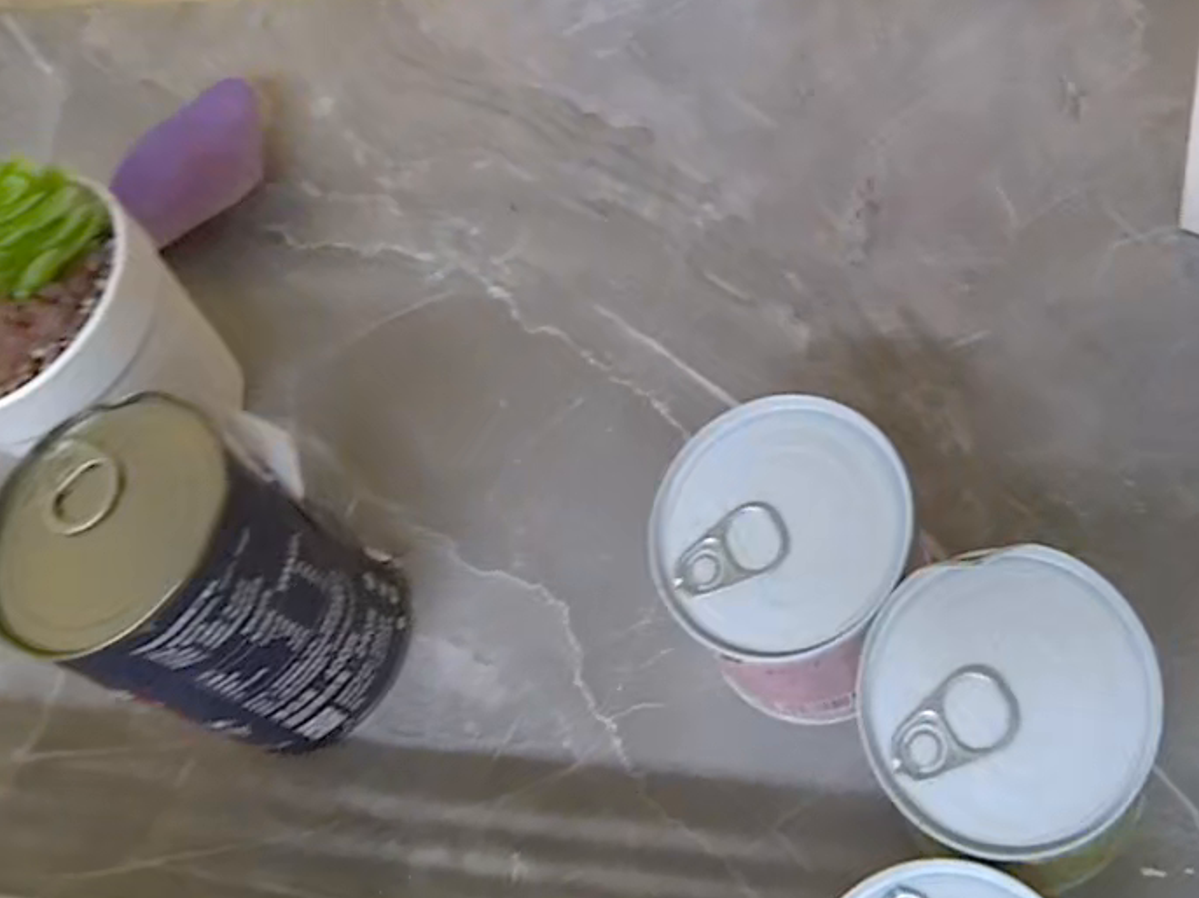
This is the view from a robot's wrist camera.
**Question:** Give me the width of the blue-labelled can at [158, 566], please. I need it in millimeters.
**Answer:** about 70 millimeters

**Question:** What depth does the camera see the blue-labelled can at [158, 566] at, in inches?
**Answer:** about 12.4 inches

